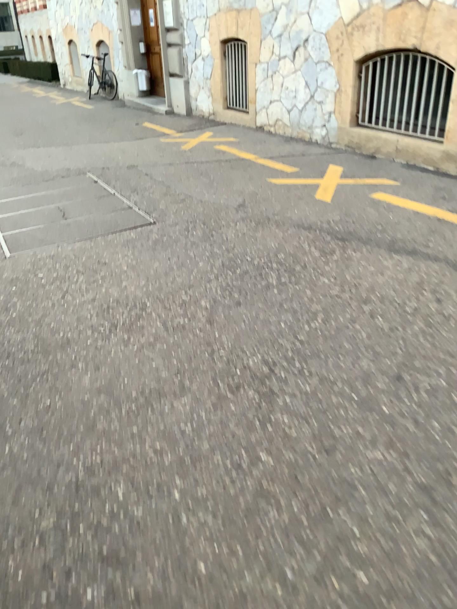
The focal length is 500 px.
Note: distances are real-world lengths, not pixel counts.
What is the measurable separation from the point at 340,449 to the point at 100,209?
345 centimetres

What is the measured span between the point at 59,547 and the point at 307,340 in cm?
136

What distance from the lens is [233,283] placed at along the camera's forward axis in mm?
2979

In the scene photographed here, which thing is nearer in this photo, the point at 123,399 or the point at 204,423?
the point at 204,423

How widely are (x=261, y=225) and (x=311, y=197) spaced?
2.56 feet

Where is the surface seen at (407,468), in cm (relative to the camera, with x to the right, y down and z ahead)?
(60, 57, 168)

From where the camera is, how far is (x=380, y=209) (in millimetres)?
3939

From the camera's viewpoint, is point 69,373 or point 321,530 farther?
point 69,373

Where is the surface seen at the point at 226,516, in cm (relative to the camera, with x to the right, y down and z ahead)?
(0, 68, 156)

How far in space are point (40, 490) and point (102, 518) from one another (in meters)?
0.28

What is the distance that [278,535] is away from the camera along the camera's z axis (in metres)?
1.49

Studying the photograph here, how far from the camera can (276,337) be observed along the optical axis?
243 centimetres

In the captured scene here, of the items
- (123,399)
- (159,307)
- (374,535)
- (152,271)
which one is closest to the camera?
(374,535)

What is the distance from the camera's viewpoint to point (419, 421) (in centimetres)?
186

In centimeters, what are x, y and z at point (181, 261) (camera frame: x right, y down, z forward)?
(-31, -24, 333)

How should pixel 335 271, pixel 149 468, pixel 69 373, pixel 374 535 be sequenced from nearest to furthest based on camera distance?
pixel 374 535, pixel 149 468, pixel 69 373, pixel 335 271

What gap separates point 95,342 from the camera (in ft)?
8.31

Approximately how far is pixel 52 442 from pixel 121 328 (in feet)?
2.68

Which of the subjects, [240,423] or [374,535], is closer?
[374,535]

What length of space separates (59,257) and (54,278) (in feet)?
1.27

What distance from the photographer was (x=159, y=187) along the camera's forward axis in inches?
196

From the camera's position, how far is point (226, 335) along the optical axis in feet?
8.18

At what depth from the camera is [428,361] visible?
2164 millimetres
